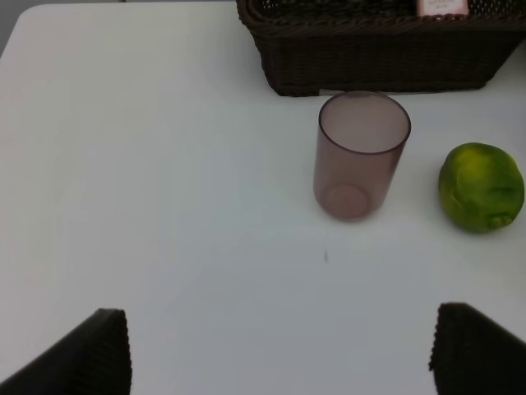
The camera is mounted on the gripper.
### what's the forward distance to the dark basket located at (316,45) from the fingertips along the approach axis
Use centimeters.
Approx. 38.1 cm.

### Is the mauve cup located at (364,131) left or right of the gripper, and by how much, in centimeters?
It comes to 7.5 cm right.

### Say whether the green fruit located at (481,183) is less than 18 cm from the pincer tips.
Nope

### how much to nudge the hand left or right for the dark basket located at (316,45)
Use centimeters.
That's 4.5 cm right.

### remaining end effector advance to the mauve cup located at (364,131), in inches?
Around 11.1 in to go.

